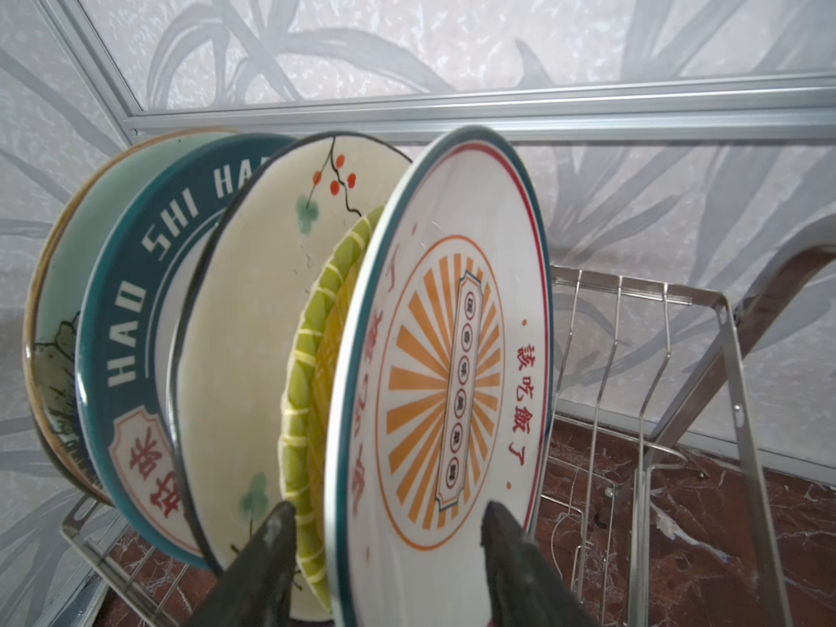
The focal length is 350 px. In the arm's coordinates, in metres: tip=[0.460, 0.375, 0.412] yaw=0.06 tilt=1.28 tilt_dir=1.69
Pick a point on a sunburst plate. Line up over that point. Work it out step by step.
Sunburst plate: pixel (444, 353)
Going straight down, the gripper lands at: (380, 518)
Error right in the picture ≈ 0.024 m
Error up in the picture ≈ 0.058 m
Picture right, in the arm's axes = (cos(yaw), sin(yaw)) = (cos(0.06), sin(0.06)) = (0.998, 0.060)
Picture up, in the arm's axes = (-sin(yaw), cos(yaw)) = (-0.060, 0.998)
Move = error right · picture right + error up · picture up = 0.024 · (0.998, 0.060) + 0.058 · (-0.060, 0.998) = (0.020, 0.059) m
Target = tip + move = (0.460, 0.375) + (0.020, 0.059) = (0.480, 0.434) m
Distance to move = √(0.020² + 0.059²) = 0.062 m
Already lined up (within 0.02 m)? 0.062 ≥ 0.02, so no
